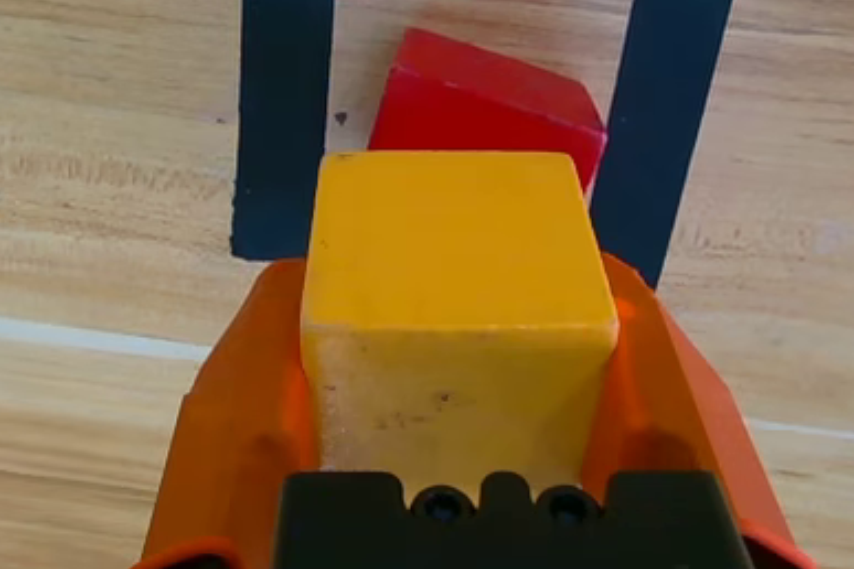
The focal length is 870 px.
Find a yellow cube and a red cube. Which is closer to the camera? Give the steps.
Yellow cube: pixel (455, 292), depth ~ 11.8 cm
Red cube: pixel (488, 100), depth ~ 14.9 cm
Depths: 11.8 < 14.9
Closer to the camera: yellow cube
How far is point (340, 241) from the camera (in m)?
0.125
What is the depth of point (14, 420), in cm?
23.7
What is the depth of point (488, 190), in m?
0.132
